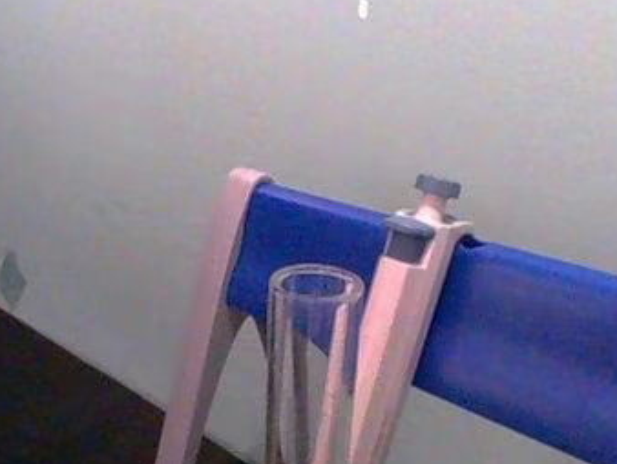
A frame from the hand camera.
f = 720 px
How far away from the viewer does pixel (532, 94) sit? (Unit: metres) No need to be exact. 0.39 m
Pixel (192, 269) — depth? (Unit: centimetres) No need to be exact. 61 cm
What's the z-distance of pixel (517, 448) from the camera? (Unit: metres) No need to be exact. 0.43 m
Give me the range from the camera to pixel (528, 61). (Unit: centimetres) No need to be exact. 39 cm
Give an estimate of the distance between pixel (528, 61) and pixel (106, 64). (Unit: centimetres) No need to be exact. 39 cm
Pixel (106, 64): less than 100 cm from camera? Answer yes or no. yes
